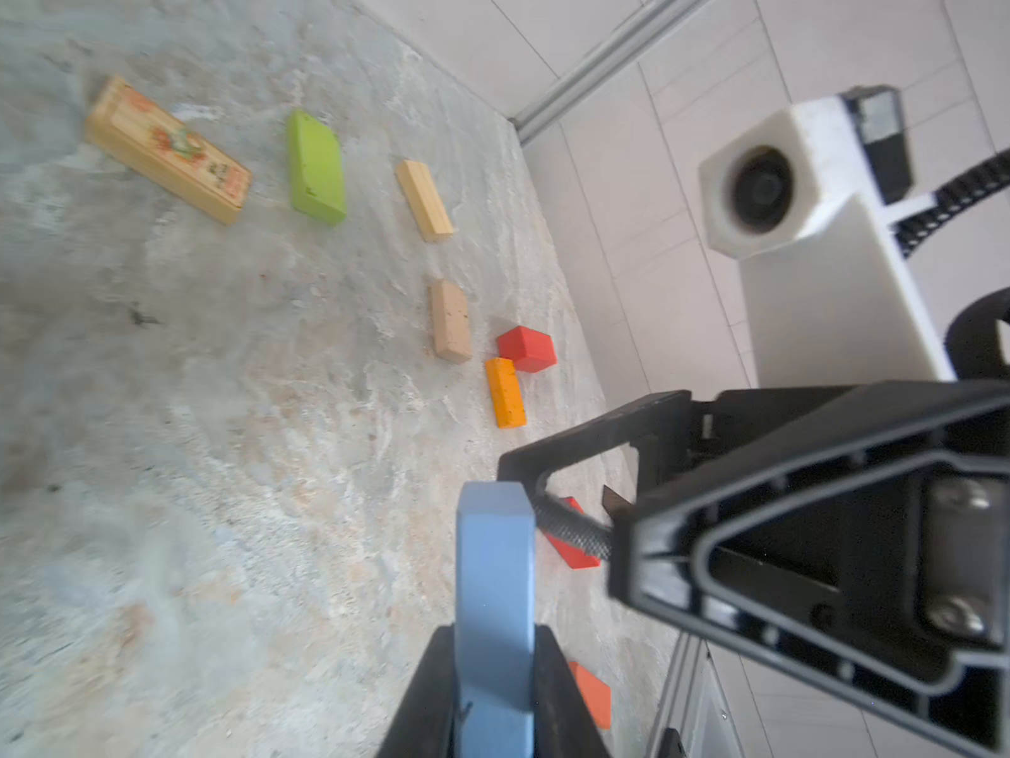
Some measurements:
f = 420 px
Input: From the camera's view, can you rule out the light blue block at <485, 693> being to the right of the lime green block at <317, 177>? Return JSON.
Output: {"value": "no"}
Input: Turn this picture upside down. Is the lime green block at <317, 177> then on the left or right of the light blue block at <485, 693>? Return JSON.
Output: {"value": "right"}
Input: If you ran a tape measure from the lens to each object, which of the light blue block at <485, 693> or the lime green block at <317, 177> would give the larger reading? Return JSON.
Output: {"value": "the lime green block"}
Input: Using a camera frame where z increases straight out from the lens, is the z value of the lime green block at <317, 177> larger than that of the light blue block at <485, 693>? Return JSON.
Output: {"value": "yes"}
